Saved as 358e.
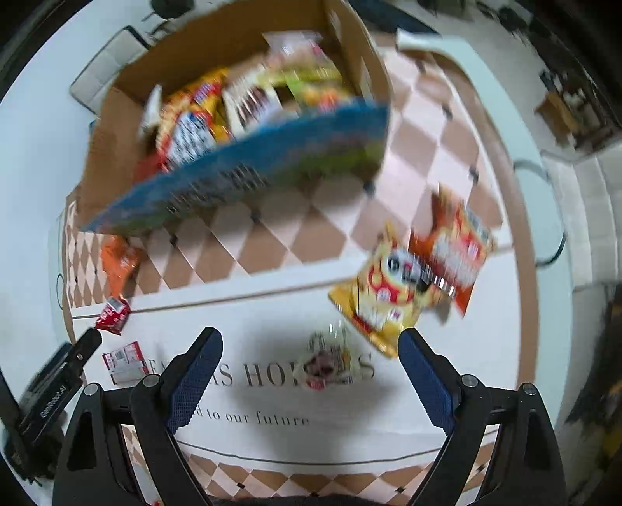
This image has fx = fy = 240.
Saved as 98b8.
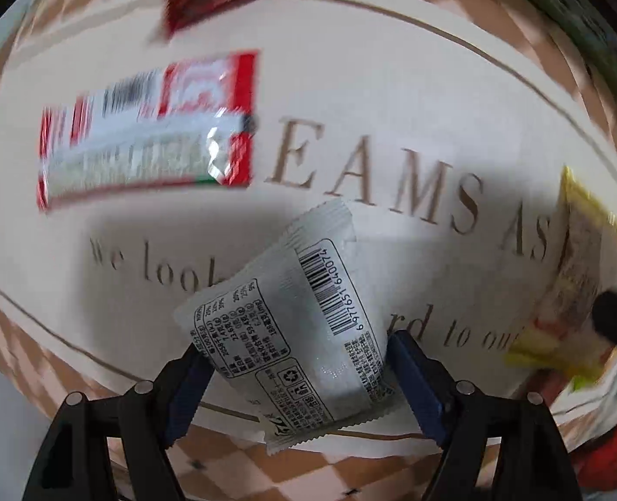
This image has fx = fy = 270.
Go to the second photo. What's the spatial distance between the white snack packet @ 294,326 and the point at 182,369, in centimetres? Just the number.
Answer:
4.2
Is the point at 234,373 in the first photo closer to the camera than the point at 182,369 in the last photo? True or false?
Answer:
False
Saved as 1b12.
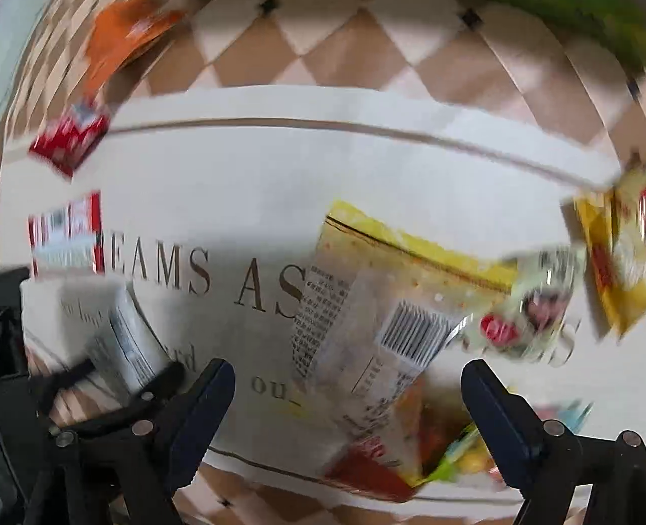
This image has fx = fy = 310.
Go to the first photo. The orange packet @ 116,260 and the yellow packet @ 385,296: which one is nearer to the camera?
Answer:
yellow packet
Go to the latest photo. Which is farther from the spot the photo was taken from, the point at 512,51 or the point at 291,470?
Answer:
point at 291,470
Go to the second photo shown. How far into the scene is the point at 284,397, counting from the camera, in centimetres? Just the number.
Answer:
9.4
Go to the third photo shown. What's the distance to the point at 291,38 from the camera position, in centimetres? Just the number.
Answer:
14.6
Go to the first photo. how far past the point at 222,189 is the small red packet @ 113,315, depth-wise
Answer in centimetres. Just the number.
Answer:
7.0
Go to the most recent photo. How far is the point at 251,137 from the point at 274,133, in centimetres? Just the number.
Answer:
1.4
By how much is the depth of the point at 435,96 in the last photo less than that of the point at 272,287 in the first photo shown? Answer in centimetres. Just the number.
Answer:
11.4
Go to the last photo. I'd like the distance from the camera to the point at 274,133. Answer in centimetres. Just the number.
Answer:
15.4
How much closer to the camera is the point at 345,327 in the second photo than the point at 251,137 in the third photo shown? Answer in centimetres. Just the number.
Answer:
6.7
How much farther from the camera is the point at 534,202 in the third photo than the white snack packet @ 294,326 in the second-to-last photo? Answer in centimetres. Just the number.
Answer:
4.1
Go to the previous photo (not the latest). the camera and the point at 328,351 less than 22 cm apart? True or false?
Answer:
True
